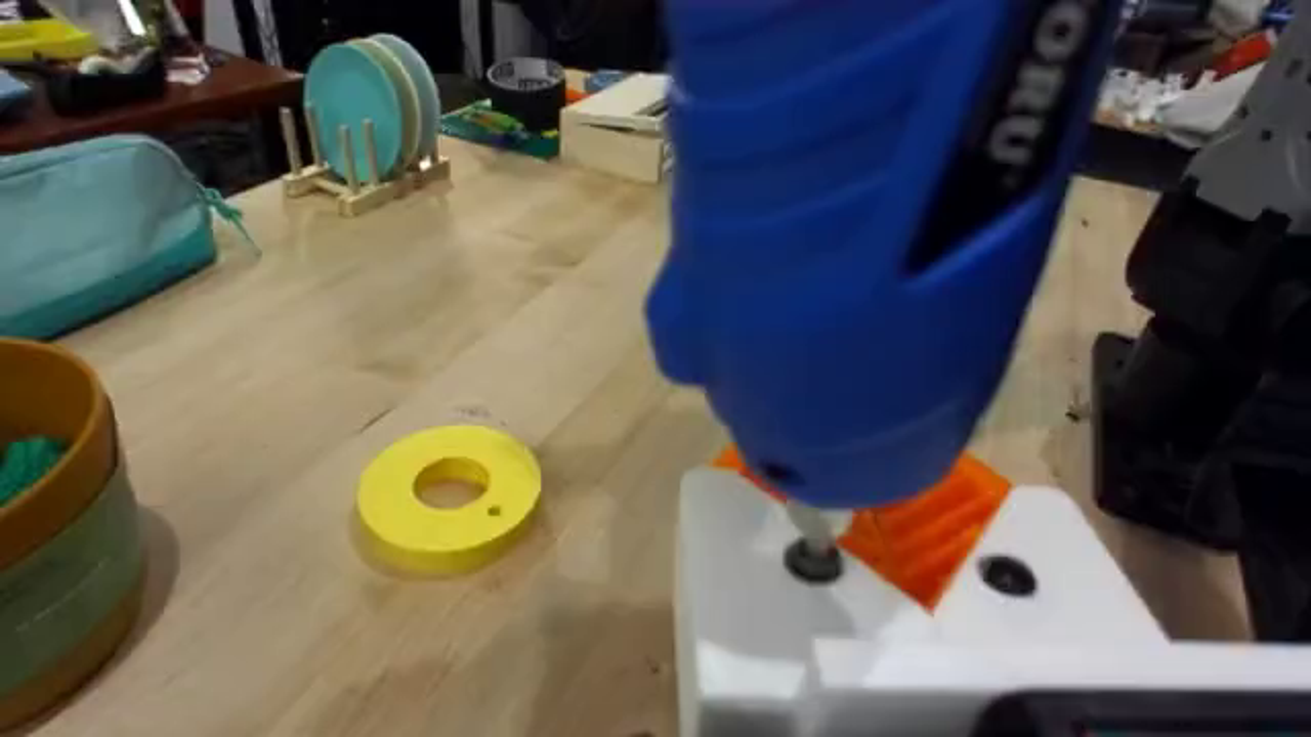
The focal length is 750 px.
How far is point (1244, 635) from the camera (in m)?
0.343
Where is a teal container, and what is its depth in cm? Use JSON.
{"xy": [93, 228], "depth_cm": 48.9}
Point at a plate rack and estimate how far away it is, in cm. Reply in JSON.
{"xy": [361, 199], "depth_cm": 65.1}
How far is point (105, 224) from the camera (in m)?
0.495
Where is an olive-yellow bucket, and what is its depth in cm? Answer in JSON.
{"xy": [52, 553], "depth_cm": 25.1}
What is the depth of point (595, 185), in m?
0.732
